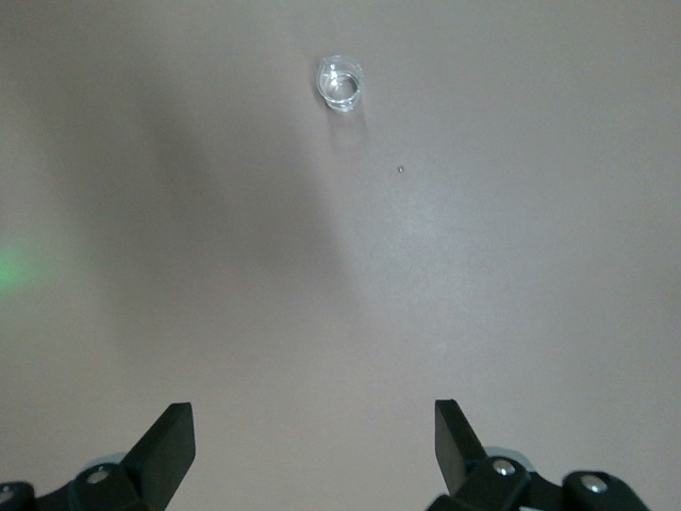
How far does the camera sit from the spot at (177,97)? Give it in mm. 514 mm
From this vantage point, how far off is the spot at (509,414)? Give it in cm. 54.8 cm
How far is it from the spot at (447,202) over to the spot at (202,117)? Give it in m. 0.325 m
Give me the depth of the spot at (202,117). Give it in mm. 516 mm
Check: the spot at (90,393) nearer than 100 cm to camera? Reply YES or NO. YES
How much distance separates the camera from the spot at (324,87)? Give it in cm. 50.2 cm
